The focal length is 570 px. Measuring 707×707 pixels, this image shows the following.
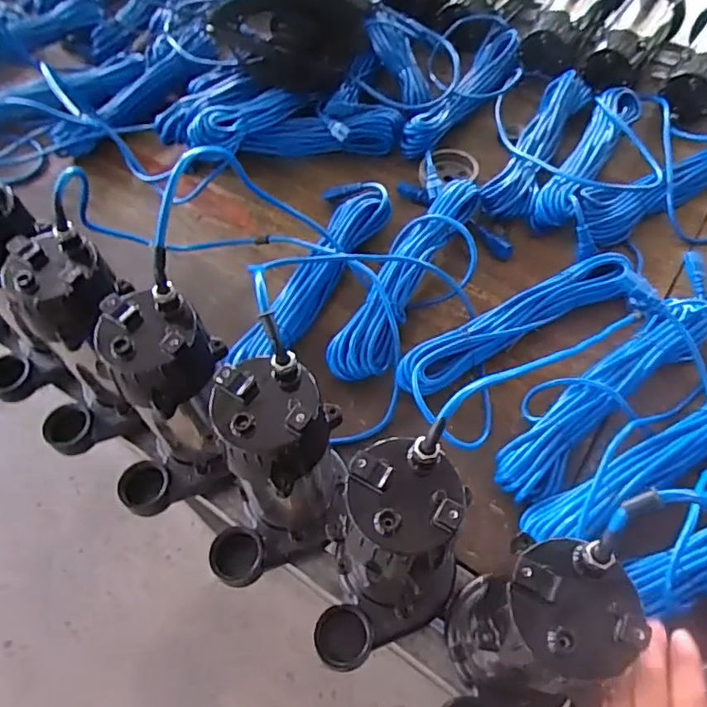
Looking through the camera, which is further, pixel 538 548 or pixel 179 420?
pixel 179 420

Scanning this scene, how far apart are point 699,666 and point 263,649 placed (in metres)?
1.109

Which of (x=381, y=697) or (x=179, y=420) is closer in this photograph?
(x=179, y=420)

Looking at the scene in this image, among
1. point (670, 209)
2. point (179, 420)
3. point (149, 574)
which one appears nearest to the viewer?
point (179, 420)

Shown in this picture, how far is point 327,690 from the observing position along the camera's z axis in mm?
1224

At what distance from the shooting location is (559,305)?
2.359 feet

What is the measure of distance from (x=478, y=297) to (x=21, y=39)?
44.05 inches

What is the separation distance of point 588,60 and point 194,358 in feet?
2.966

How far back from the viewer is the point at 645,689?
0.371 metres

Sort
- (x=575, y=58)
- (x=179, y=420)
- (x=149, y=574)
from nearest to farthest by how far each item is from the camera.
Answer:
(x=179, y=420), (x=575, y=58), (x=149, y=574)

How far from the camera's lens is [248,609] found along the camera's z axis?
1310 millimetres

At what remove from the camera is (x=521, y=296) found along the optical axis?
0.733m

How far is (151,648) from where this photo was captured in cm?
128.7

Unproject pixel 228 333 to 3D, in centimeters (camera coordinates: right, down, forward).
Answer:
(-18.3, -3.0, 82.6)

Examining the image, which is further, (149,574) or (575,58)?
(149,574)

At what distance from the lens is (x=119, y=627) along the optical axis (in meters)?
1.305

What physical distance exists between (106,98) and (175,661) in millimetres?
1189

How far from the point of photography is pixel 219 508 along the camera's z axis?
0.647 meters

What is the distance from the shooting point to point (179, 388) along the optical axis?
1.698 ft

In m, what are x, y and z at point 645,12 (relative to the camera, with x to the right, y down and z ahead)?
(0.536, -0.626, 1.040)

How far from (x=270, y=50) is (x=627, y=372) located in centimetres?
70.9

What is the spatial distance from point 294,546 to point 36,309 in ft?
1.106

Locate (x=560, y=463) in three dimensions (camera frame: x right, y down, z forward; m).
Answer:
(0.228, 0.121, 0.625)
